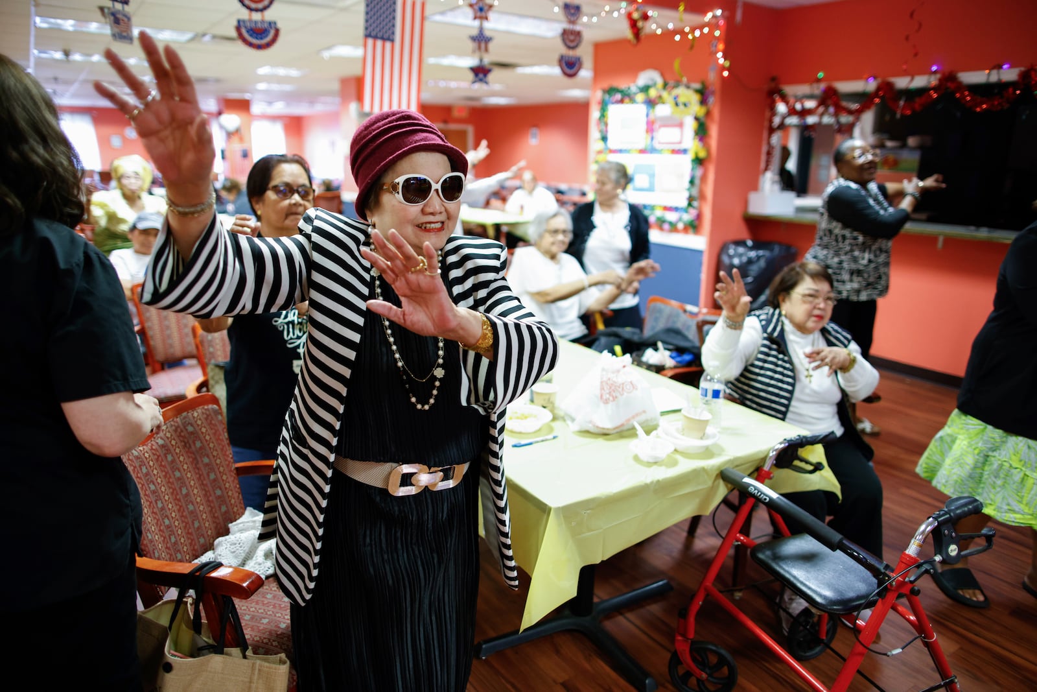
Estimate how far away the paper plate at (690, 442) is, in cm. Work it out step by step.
Opposite edges: (658, 431), (717, 440)
Real size ≈ 19.2 cm
Size in pixels = √((717 - 658)² + (440 - 431)²) = 60 px
Focal length ≈ 660 px
Depth = focal length × real size / size in pixels = 660 × 19.2 / 60 = 211.2 cm
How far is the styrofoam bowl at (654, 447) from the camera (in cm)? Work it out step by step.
Opposite edges: (630, 444), (672, 452)
Real size ≈ 13.3 cm
Size in pixels = √((672 - 630)² + (452 - 444)²) = 43 px
Depth = focal length × real size / size in pixels = 660 × 13.3 / 43 = 204.1 cm
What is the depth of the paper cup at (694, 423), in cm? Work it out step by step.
Opposite edges: (696, 407), (696, 439)
Real size ≈ 10.0 cm
Size in pixels = 439 - 407 = 32 px
Depth = focal length × real size / size in pixels = 660 × 10.0 / 32 = 206.2 cm
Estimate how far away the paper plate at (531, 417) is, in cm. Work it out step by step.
Opposite edges: (506, 412), (551, 419)
Real size ≈ 15.7 cm
Size in pixels = √((551 - 506)² + (419 - 412)²) = 46 px
Depth = focal length × real size / size in pixels = 660 × 15.7 / 46 = 225.3 cm
